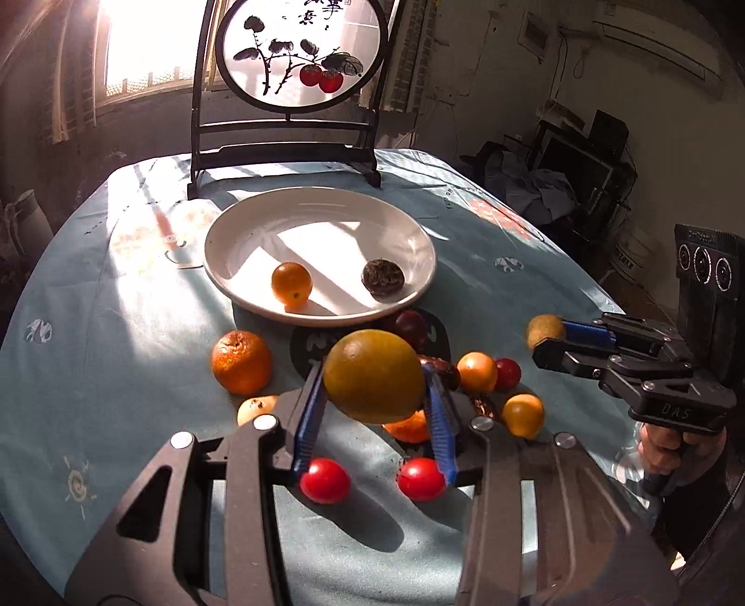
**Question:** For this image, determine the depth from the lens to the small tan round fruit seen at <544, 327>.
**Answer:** Its depth is about 14.3 centimeters.

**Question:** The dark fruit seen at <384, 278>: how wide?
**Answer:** I'd say 4.2 centimeters.

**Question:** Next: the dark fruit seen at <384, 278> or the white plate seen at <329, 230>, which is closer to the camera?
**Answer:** Pretty sure it's the dark fruit.

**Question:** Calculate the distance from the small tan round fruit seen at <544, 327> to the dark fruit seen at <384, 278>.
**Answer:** Roughly 15.9 centimeters.

